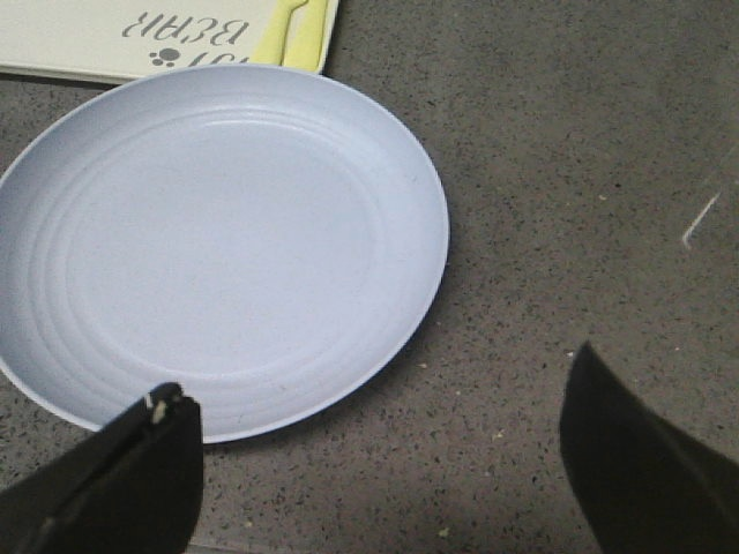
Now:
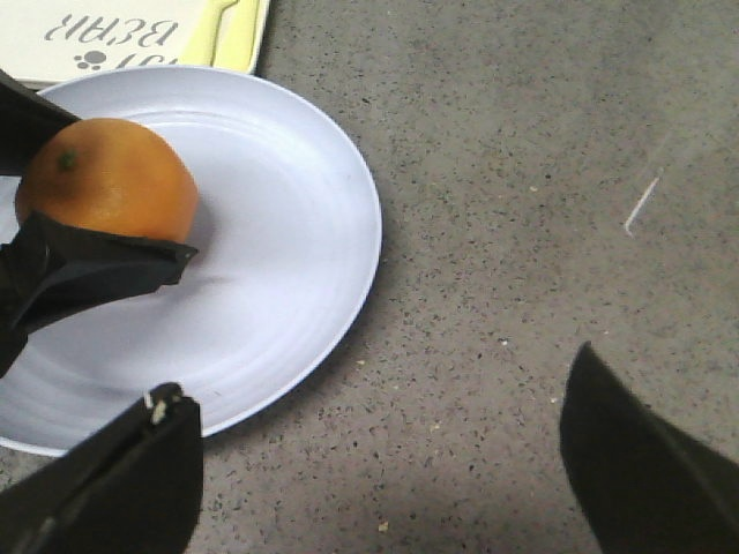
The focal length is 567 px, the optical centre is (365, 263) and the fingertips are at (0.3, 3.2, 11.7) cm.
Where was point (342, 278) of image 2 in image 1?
[407, 280]
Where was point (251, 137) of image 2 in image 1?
[318, 137]
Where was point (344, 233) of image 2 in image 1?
[410, 235]
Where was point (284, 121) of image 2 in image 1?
[351, 122]
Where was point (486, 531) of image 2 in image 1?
[549, 544]
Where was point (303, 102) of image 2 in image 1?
[370, 102]
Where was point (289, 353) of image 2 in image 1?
[353, 353]
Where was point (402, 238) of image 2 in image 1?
[466, 242]
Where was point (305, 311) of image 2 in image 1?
[368, 311]
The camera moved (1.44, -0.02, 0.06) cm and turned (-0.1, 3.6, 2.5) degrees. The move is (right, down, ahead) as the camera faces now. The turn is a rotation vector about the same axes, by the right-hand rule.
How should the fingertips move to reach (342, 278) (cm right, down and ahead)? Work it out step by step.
In image 1: (407, 280)
Lens distortion: small
Corrected for the turn = (407, 280) rotated by (0.1, -3.6, -2.5) degrees = (372, 278)
Shift in x = 372 − 342 = 30 px
Pixels from centre = 372 − 365 = 7 px
Depth = (focal length × move right − pixels from centre × move ahead) ÷ shift = (567 × 1.44 − 7 × 0.06) ÷ 30 = (816.48 − 0.42) ÷ 30 = 816.06 ÷ 30 = 27.2 cm
Right of the camera = (x − centre x) × depth ÷ focal length = (342 − 365) × 27.2 ÷ 567 = -1.1 cm
Down from the camera = (y − centre y) × depth ÷ focal length = (278 − 263) × 27.2 ÷ 567 = 0.7 cm
Offset = (right, down, depth) − fingertips = (-1.1, 0.7, 27.2) − (0.3, 3.2, 11.7) = (-1.4, -2.5, 15.5) cm
Between the fingers? no
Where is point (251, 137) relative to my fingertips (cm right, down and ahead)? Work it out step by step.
In image 1: (318, 137)
Lens distortion: small
Corrected for the turn = (318, 137) rotated by (0.1, -3.6, -2.5) degrees = (276, 138)
Shift in x = 276 − 251 = 25 px
Pixels from centre = 276 − 365 = -89 px
Depth = (focal length × move right − pixels from centre × move ahead) ÷ shift = (567 × 1.44 − (-89) × 0.06) ÷ 25 = (816.48 − (-5.34)) ÷ 25 = 821.82 ÷ 25 = 32.9 cm
Right of the camera = (x − centre x) × depth ÷ focal length = (251 − 365) × 32.9 ÷ 567 = -6.6 cm
Down from the camera = (y − centre y) × depth ÷ focal length = (137 − 263) × 32.9 ÷ 567 = -7.3 cm
Offset = (right, down, depth) − fingertips = (-6.6, -7.3, 32.9) − (0.3, 3.2, 11.7) = (-6.9, -10.5, 21.2) cm
Between the fingers? no
